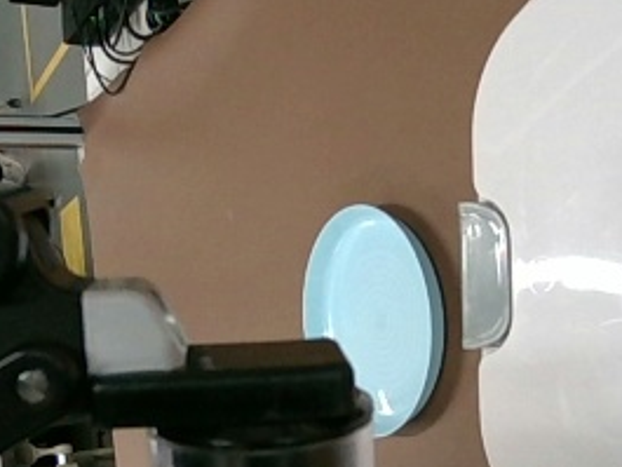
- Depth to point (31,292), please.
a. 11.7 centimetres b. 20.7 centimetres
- a.
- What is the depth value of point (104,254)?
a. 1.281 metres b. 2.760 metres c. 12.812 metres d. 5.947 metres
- a.
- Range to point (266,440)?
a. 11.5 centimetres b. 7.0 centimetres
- a.
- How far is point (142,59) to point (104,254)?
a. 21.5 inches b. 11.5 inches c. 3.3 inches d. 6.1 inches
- b.
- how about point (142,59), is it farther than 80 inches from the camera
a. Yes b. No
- b.
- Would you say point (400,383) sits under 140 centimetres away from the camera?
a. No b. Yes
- b.
